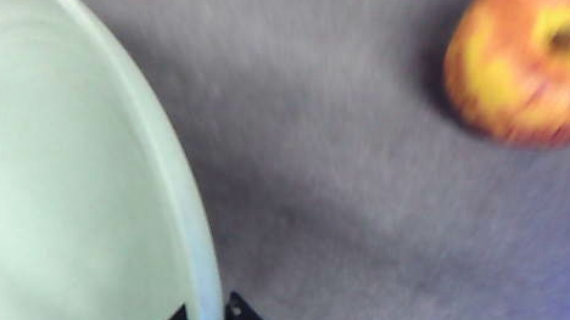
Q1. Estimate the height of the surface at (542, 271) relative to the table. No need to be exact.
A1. Its height is 0 centimetres.

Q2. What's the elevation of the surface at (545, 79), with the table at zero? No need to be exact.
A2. Its height is 6 centimetres.

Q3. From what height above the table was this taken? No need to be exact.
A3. It's 26 centimetres up.

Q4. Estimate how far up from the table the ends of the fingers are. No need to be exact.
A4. The drop is 13 centimetres.

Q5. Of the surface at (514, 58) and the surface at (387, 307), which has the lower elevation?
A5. It's the surface at (387, 307).

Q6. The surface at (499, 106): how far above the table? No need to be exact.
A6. It's 5 centimetres up.

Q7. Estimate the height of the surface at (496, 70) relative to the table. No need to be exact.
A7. Its height is 6 centimetres.

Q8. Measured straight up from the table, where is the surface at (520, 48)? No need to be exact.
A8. Its height is 6 centimetres.

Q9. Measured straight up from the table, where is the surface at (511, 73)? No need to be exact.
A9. It's 6 centimetres up.

